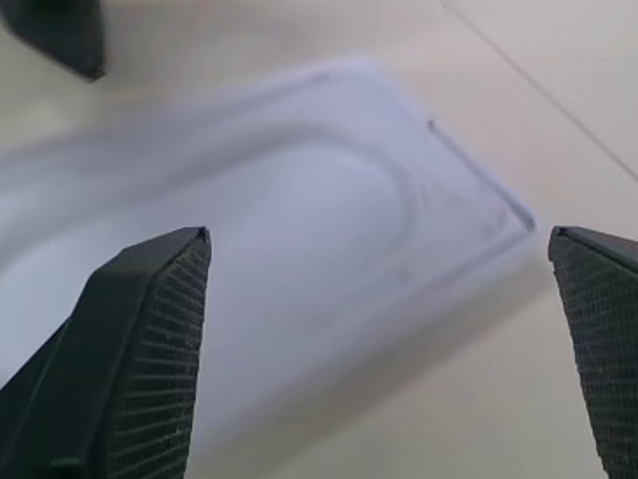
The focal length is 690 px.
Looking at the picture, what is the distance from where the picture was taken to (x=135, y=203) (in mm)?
208

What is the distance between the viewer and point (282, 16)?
299 mm

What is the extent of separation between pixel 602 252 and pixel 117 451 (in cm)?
6.2

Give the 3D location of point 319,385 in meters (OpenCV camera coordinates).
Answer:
(0.000, 0.037, 0.176)

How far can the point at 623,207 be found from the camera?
10.17 inches

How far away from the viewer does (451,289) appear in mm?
208

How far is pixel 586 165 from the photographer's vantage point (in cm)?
27.1

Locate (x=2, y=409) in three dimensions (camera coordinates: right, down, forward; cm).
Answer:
(-2.9, 1.5, 6.3)

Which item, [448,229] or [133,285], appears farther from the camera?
[448,229]

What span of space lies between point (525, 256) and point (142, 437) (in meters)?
0.179

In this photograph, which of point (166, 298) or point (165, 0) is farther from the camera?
point (165, 0)

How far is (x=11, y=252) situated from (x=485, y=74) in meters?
0.208

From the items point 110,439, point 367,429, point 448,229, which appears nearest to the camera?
point 110,439

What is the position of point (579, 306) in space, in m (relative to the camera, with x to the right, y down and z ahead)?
(0.035, 0.009, 0.094)

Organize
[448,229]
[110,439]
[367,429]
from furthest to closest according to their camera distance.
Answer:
[448,229] → [367,429] → [110,439]

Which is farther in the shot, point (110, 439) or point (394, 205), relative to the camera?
point (394, 205)

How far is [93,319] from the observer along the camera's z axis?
70mm

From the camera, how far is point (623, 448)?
0.264ft

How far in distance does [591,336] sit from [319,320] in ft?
0.352

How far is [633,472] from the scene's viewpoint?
0.078 metres

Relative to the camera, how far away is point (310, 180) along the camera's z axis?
0.230 meters

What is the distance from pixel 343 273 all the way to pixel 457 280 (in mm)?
35

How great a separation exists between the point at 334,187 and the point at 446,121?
6.7 cm
